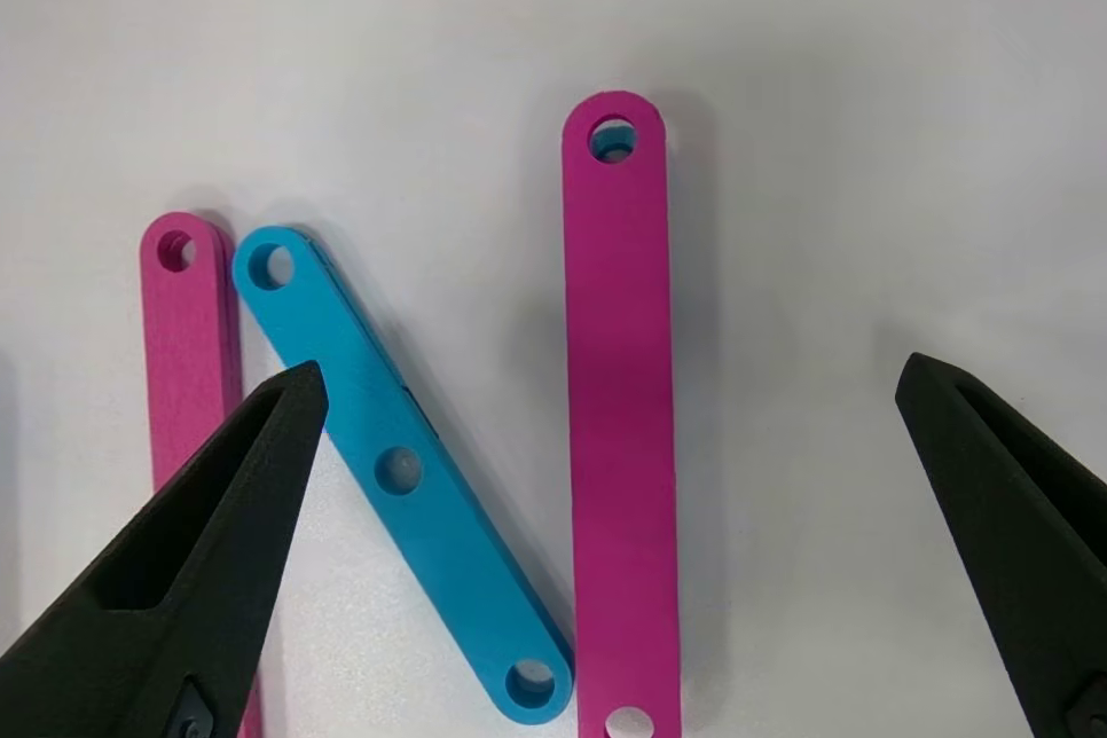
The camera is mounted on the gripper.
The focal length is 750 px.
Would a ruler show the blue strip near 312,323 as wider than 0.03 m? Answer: no
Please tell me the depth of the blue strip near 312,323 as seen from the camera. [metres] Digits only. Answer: 0.154
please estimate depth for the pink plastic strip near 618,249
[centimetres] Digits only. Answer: 14.0
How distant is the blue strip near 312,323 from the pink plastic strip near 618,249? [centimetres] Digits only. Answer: 6.5
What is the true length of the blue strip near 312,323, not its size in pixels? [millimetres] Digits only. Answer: 116
